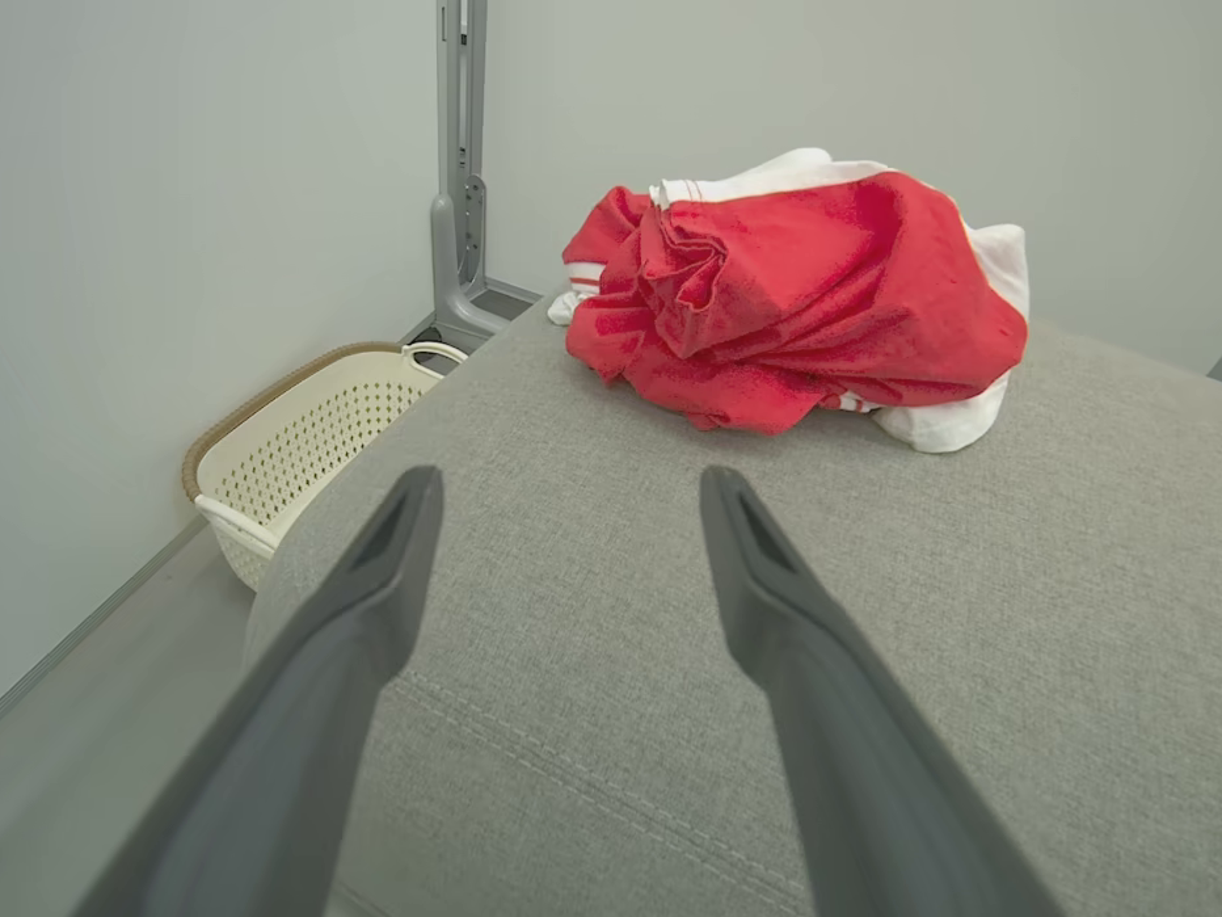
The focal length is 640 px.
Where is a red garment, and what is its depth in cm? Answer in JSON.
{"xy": [788, 303], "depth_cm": 27.8}
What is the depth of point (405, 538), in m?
0.089
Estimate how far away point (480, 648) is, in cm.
25.6
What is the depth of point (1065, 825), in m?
0.212
